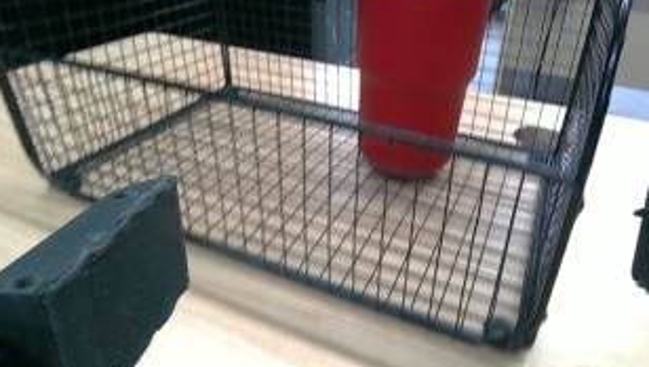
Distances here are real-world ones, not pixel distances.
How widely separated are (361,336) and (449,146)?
106mm

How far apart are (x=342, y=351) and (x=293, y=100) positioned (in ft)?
0.956

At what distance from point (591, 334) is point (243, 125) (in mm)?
313

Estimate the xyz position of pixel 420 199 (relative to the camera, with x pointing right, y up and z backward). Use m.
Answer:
(0.066, -0.011, -0.312)

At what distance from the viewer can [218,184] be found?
33.3 centimetres

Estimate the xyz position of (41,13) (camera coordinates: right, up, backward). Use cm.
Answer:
(-66.8, 40.4, -113.2)

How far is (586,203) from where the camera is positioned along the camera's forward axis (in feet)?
1.006

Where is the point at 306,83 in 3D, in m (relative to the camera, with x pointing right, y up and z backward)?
(-0.019, 0.110, -0.503)

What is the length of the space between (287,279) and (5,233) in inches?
7.01

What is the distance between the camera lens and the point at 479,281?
246mm

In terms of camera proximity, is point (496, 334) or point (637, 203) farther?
point (637, 203)

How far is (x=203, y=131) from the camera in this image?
40.7 centimetres

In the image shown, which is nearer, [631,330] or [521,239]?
[631,330]

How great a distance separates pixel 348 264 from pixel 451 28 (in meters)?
0.148

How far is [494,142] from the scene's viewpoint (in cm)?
37.0

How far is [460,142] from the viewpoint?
38.1cm

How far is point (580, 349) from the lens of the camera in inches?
8.23

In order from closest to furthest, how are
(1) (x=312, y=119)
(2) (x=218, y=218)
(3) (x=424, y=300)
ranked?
(1) (x=312, y=119) → (3) (x=424, y=300) → (2) (x=218, y=218)

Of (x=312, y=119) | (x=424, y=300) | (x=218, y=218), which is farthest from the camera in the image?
(x=218, y=218)

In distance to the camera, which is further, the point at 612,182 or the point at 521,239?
the point at 612,182

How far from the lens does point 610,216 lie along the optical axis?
0.294m

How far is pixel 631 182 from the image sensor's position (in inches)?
12.89

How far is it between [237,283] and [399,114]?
0.465 feet
